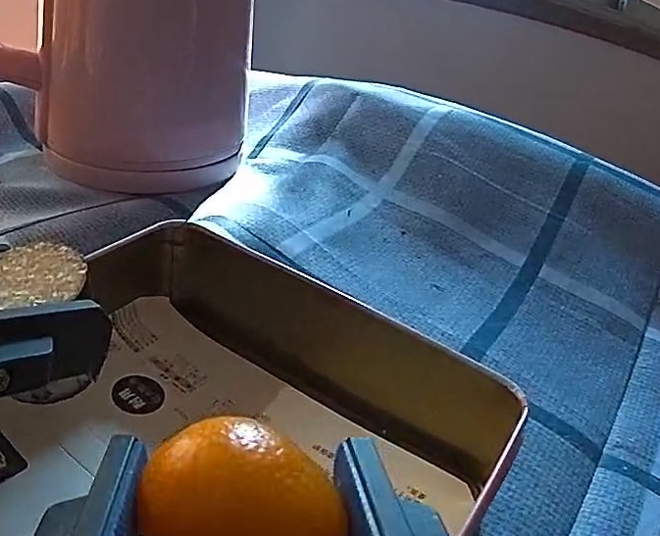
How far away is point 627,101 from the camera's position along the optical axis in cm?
164.3

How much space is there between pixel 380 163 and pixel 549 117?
52.14 inches

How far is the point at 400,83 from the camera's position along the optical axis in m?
1.27

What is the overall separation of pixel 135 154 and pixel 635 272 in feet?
0.99

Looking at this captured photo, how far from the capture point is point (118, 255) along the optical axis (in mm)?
206

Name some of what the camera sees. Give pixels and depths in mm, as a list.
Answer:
- paper-lined gold tray (412,382): 199 mm

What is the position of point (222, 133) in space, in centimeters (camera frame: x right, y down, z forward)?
(-6.5, -8.4, 36.4)

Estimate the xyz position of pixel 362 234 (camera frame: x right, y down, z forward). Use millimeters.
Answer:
(18, -19, 338)

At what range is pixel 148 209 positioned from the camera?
31.8cm

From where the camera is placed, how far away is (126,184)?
13.36 inches

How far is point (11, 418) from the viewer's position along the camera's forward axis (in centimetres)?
17.7

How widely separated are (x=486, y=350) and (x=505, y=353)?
0.01 metres

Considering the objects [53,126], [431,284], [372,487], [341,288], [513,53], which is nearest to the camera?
[372,487]

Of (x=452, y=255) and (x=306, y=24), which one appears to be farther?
(x=306, y=24)

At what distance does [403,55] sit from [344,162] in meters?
0.95

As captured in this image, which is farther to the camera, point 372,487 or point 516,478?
point 516,478

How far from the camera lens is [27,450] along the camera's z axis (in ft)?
0.56

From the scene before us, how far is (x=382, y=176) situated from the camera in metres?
0.38
